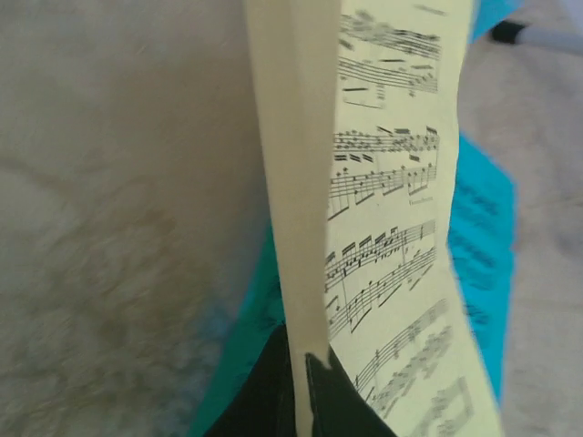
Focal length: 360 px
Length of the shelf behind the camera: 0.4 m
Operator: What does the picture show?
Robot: A close view of cream pages printed with music notation, above something teal on a blurry, mottled brownish-grey surface, with dark gripper fingers at the bottom edge.
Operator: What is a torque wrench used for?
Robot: It tightens bolts or nuts to a set torque.
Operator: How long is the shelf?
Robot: 0.4 m
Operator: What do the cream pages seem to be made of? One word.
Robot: Paper
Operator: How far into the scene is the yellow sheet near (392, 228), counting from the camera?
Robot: 17.0 centimeters
